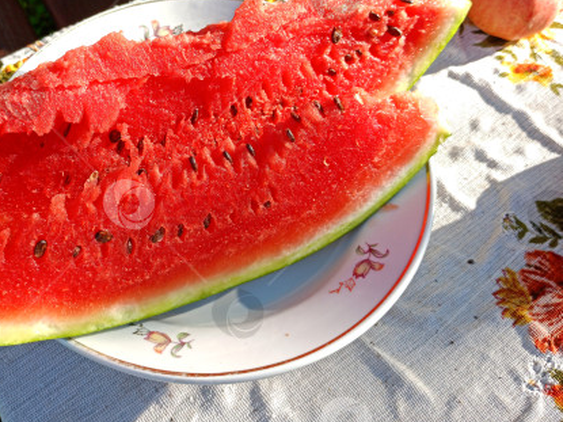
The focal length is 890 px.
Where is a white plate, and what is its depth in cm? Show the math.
Location: (278, 297)
Endpoints: (107, 12), (319, 354)
Size in pixels = sqrt((319 - 107)^2 + (354 - 12)^2) = 402 px
True size ≈ 22.0 cm
Distance = focal length * true size / size in pixels = 890 * 22.0 / 402 = 48.7 cm
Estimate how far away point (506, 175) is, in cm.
59.9
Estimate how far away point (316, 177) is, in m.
0.522
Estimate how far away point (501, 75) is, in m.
0.659
